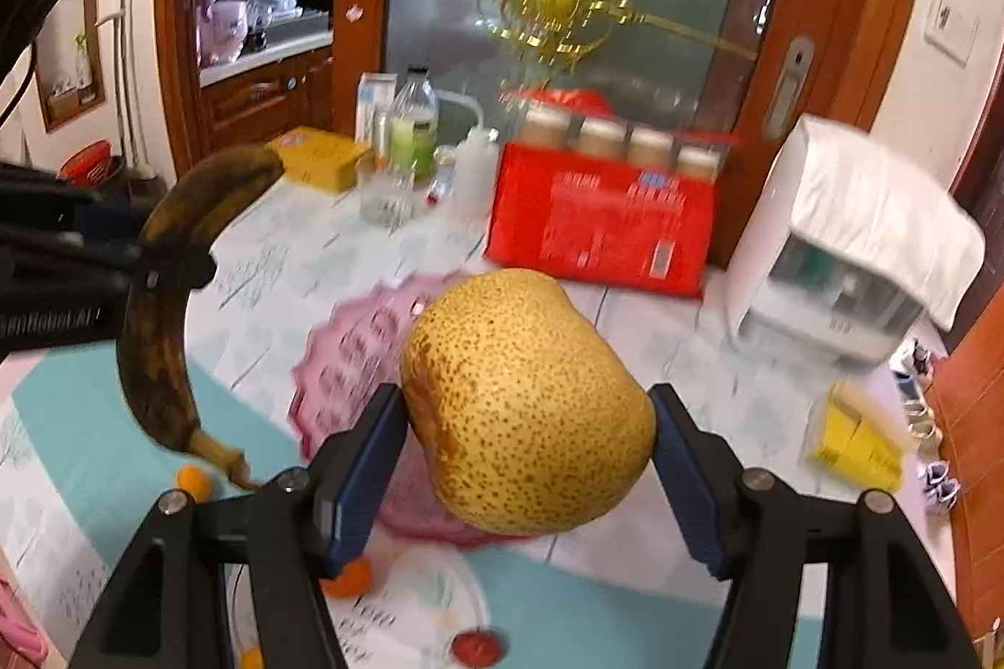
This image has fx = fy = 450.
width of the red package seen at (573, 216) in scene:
15 cm.
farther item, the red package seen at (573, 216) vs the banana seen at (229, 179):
The red package.
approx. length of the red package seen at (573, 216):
28 cm.
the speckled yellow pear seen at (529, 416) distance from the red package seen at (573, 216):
45 cm.
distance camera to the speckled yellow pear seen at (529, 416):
8 cm.
